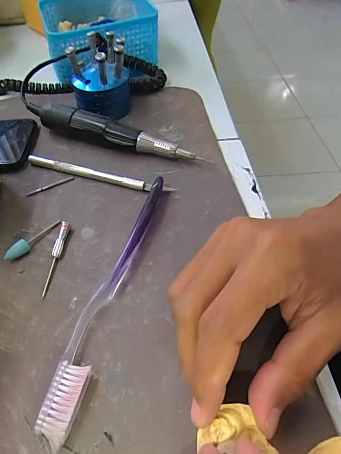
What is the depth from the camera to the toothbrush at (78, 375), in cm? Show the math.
Edge pixels: (159, 175), (50, 448)
Real size across the view ≈ 19.4 cm
Size in pixels = sqrt((159 - 50)^2 + (448 - 175)^2) = 294 px
Focal length ≈ 320 px
Depth = focal length * real size / size in pixels = 320 * 19.4 / 294 = 21.1 cm
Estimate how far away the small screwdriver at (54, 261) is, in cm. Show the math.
Edge pixels: (67, 222), (43, 299)
Real size across the view ≈ 5.8 cm
Size in pixels = sqrt((67 - 43)^2 + (299 - 222)^2) = 81 px
Depth = focal length * real size / size in pixels = 320 * 5.8 / 81 = 22.9 cm
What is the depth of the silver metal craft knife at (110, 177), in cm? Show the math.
Edge pixels: (28, 159), (168, 192)
Real size across the view ≈ 12.7 cm
Size in pixels = sqrt((168 - 28)^2 + (192 - 159)^2) = 144 px
Depth = focal length * real size / size in pixels = 320 * 12.7 / 144 = 28.2 cm
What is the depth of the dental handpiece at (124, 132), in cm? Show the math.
Edge pixels: (39, 117), (211, 162)
Real size across the view ≈ 16.8 cm
Size in pixels = sqrt((211 - 39)^2 + (162 - 117)^2) = 178 px
Depth = focal length * real size / size in pixels = 320 * 16.8 / 178 = 30.2 cm
